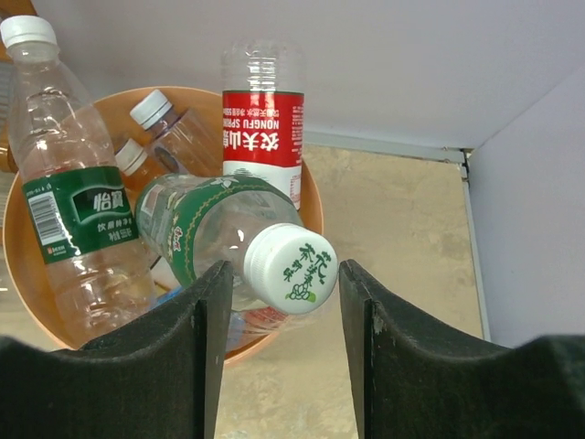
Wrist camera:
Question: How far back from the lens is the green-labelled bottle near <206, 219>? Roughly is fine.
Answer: 16 centimeters

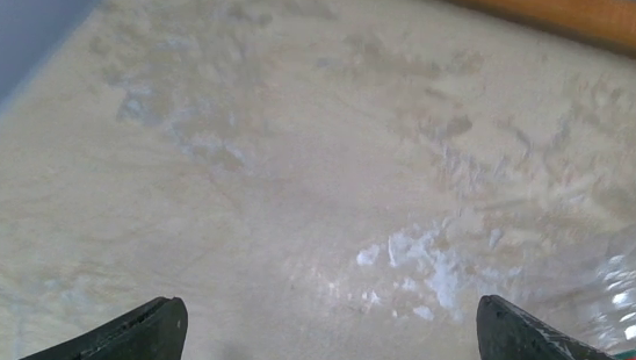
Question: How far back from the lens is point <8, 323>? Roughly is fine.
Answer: 20 centimeters

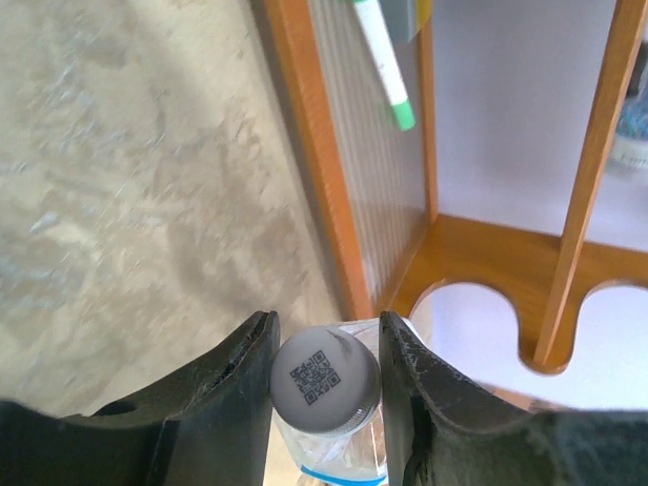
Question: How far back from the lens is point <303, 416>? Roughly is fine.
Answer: 12 centimeters

